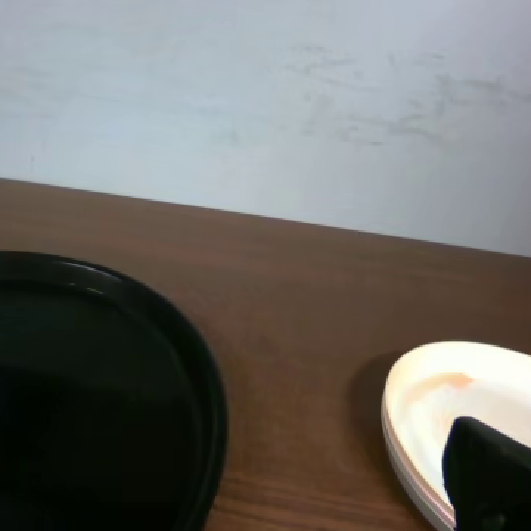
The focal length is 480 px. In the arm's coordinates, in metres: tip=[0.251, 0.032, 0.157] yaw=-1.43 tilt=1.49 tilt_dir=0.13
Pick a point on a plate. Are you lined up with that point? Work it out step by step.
Plate: pixel (455, 378)
Where the gripper would land, going straight down: below the image
Error right in the image ≈ 0.191 m
Error up in the image ≈ 0.202 m
Image right, in the arm's axes = (cos(yaw), sin(yaw)) = (cos(-1.43), sin(-1.43)) = (0.140, -0.990)
Image up, in the arm's axes = (-sin(yaw), cos(yaw)) = (0.990, 0.140)
Move = error right × image right + error up × image up = 0.191 × (0.140, -0.990) + 0.202 × (0.990, 0.140) = (0.227, -0.161) m
Goal = tip + move = (0.251, 0.032) + (0.227, -0.161) = (0.478, -0.129) m
Distance to move = √(0.227² + (-0.161)²) = 0.278 m
Lined up (within 0.02 m)? 0.278 ≥ 0.02, so no
